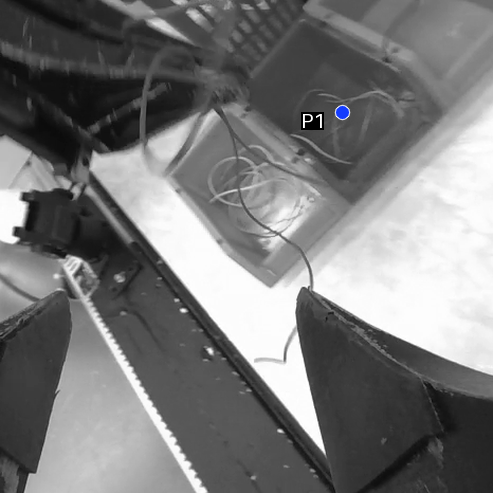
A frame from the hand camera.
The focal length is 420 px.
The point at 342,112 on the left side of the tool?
No.
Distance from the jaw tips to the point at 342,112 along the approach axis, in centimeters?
Approx. 33.6 centimetres.
